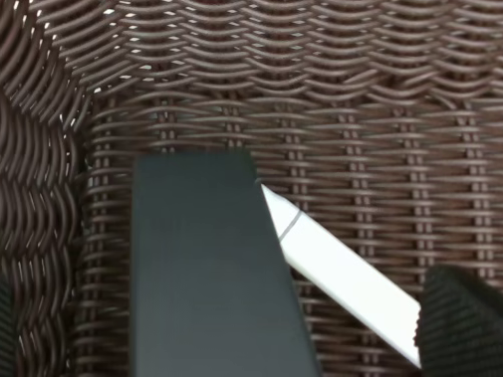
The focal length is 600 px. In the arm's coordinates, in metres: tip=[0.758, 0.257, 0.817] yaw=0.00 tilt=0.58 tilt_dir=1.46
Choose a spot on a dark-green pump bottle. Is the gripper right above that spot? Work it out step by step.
Dark-green pump bottle: pixel (208, 258)
Going straight down, the gripper lands at: (215, 289)
Gap right in the image: about 0.000 m
Gap up in the image: about 0.006 m
Image right, in the arm's axes = (cos(yaw), sin(yaw)) = (cos(0.00), sin(0.00)) = (1.000, 0.000)
Image up, in the arm's axes = (-sin(yaw), cos(yaw)) = (0.000, 1.000)
Move = gap right * image right + gap up * image up = 0.000 * (1.000, 0.000) + 0.006 * (0.000, 1.000) = (0.000, 0.006) m
New position = tip + move = (0.758, 0.257) + (0.000, 0.006) = (0.758, 0.263) m
Length of the move = sqrt(0.000^2 + 0.006^2) = 0.006 m
Lined up (within 0.02 m)? 0.006 < 0.02, so yes
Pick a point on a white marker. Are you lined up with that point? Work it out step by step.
White marker: pixel (344, 273)
Going straight down, the gripper lands at: (215, 289)
Gap right in the image: about 0.047 m
Gap up in the image: about 0.000 m
Image right, in the arm's axes = (cos(yaw), sin(yaw)) = (cos(0.00), sin(0.00)) = (1.000, 0.000)
Image up, in the arm's axes = (-sin(yaw), cos(yaw)) = (0.000, 1.000)
Move = gap right * image right + gap up * image up = 0.047 * (1.000, 0.000) + 0.000 * (0.000, 1.000) = (0.047, 0.000) m
New position = tip + move = (0.758, 0.257) + (0.047, 0.000) = (0.805, 0.257) m
Length of the move = sqrt(0.047^2 + 0.000^2) = 0.047 m
Lined up (within 0.02 m)? 0.047 >= 0.02, so no
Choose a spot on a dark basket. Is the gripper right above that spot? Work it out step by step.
Dark basket: pixel (274, 19)
Going straight down, the gripper lands at: (215, 289)
Gap right in the image: about 0.025 m
Gap up in the image: about 0.078 m
Image right, in the arm's axes = (cos(yaw), sin(yaw)) = (cos(0.00), sin(0.00)) = (1.000, 0.000)
Image up, in the arm's axes = (-sin(yaw), cos(yaw)) = (0.000, 1.000)
Move = gap right * image right + gap up * image up = 0.025 * (1.000, 0.000) + 0.078 * (0.000, 1.000) = (0.025, 0.078) m
New position = tip + move = (0.758, 0.257) + (0.025, 0.078) = (0.783, 0.335) m
Length of the move = sqrt(0.025^2 + 0.078^2) = 0.082 m
Lined up (within 0.02 m)? 0.082 >= 0.02, so no
